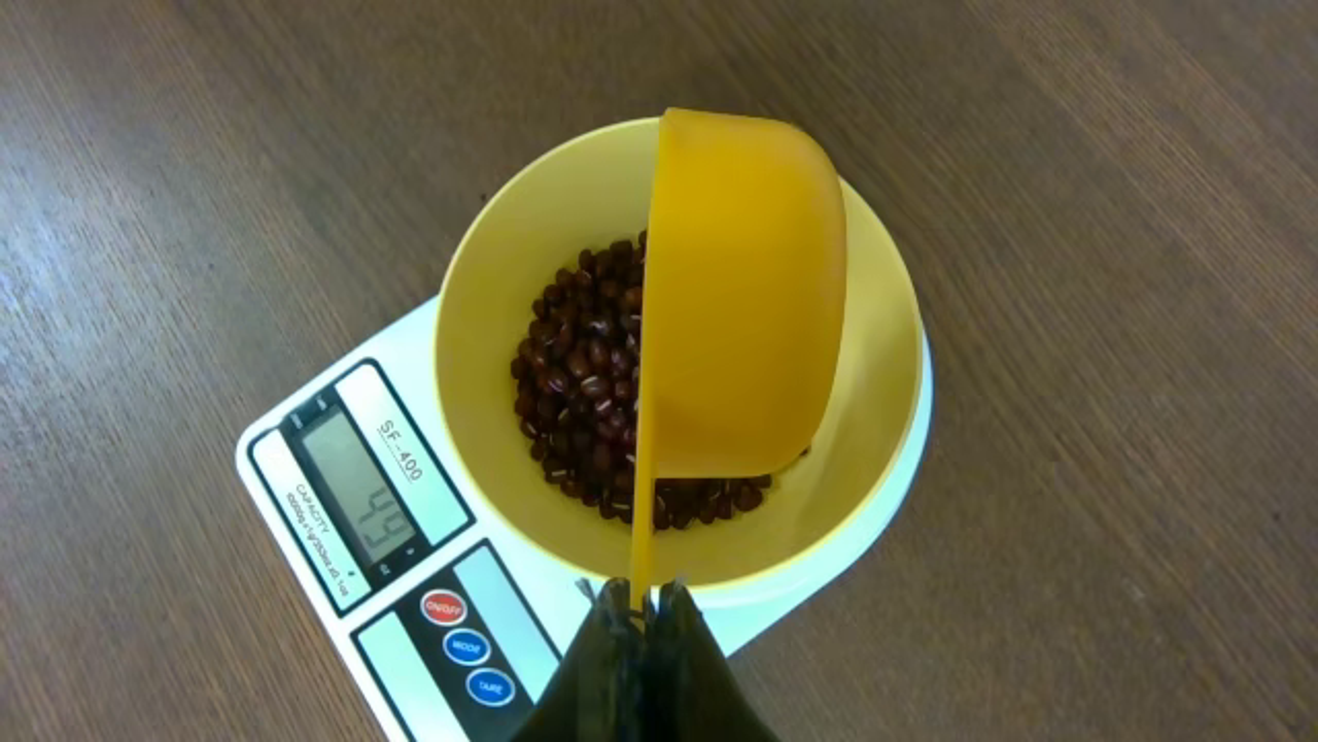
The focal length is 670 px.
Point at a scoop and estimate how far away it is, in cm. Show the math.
Pixel: (748, 219)
Endpoints: (640, 358), (836, 369)
Apparent size = sqrt((836 - 640)**2 + (369 - 358)**2) = 196 px
True size ~ 3.5 cm
Distance from the camera = focal length * true size / apparent size = 670 * 3.5 / 196 = 12.0 cm
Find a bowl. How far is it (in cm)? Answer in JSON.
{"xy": [573, 203], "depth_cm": 18.9}
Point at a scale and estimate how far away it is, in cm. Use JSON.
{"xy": [449, 609], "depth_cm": 21.2}
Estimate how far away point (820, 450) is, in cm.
19.2
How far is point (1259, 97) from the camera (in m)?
0.270
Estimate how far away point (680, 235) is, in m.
0.110
